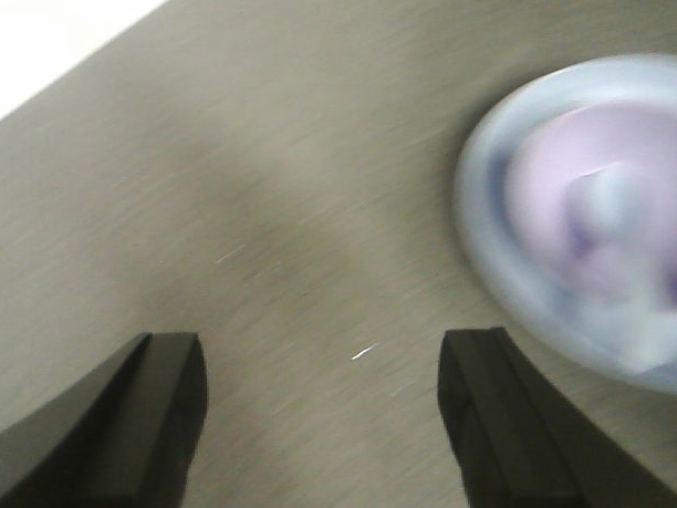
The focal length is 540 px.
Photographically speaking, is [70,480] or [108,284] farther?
[108,284]

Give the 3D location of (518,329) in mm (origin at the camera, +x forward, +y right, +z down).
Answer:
(359, 115, 48)

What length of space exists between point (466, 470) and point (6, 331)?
43.4 centimetres

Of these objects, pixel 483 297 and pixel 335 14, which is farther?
pixel 335 14

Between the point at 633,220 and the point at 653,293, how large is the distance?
4.9 cm

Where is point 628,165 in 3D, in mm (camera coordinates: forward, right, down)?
(369, 192, -59)

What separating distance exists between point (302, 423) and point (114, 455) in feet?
0.98

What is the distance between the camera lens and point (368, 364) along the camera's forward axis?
369 mm

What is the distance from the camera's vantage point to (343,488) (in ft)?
1.15

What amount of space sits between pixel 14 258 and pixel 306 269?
0.25 metres

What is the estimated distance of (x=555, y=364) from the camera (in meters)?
0.35

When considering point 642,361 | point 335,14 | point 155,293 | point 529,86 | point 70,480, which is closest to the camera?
point 70,480

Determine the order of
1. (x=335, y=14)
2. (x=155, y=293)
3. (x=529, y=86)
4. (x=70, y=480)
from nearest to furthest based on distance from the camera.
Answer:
1. (x=70, y=480)
2. (x=529, y=86)
3. (x=155, y=293)
4. (x=335, y=14)

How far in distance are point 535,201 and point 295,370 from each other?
197 millimetres

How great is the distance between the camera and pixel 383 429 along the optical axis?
355 mm

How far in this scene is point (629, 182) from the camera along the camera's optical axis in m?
0.37

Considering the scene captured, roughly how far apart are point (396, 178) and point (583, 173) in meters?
0.12

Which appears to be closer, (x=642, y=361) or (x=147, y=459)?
(x=147, y=459)

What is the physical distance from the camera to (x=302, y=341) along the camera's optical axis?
1.254ft

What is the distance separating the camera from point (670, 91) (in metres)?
0.38

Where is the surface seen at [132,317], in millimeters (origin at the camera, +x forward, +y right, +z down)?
(411, -155, 48)

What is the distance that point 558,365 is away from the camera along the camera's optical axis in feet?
1.14

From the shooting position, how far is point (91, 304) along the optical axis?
42.0cm
